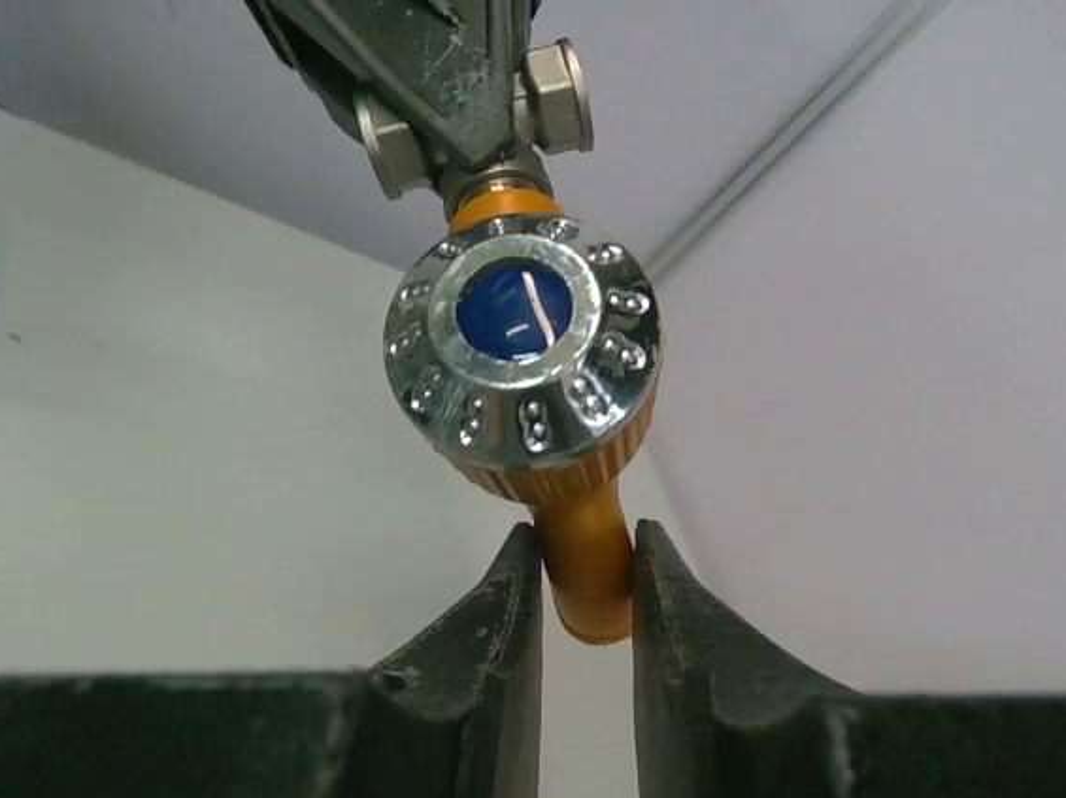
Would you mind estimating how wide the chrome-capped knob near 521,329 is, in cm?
Roughly 3.7cm.
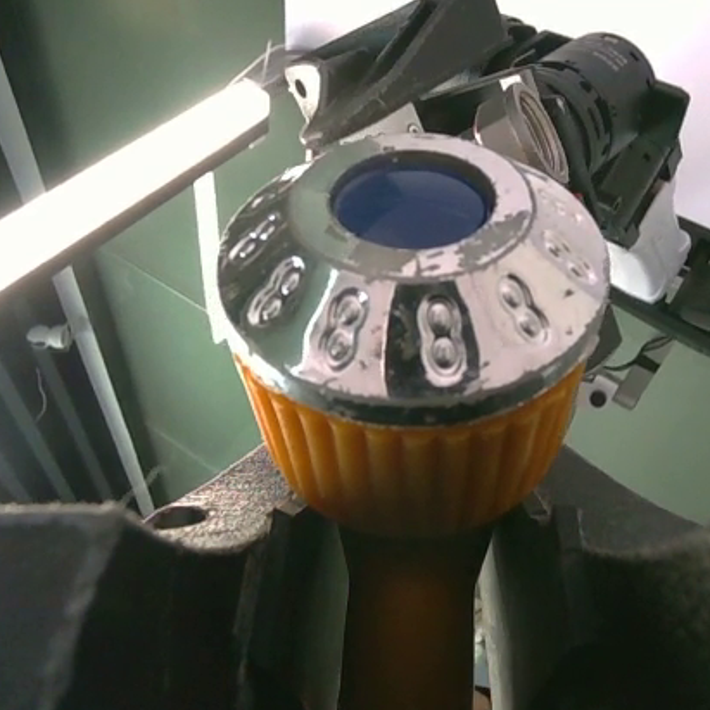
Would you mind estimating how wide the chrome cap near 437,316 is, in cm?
Roughly 3.8cm.
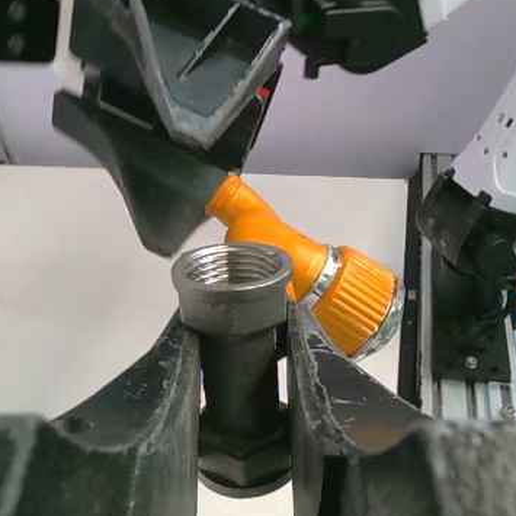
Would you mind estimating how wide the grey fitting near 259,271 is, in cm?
Roughly 2.3cm.
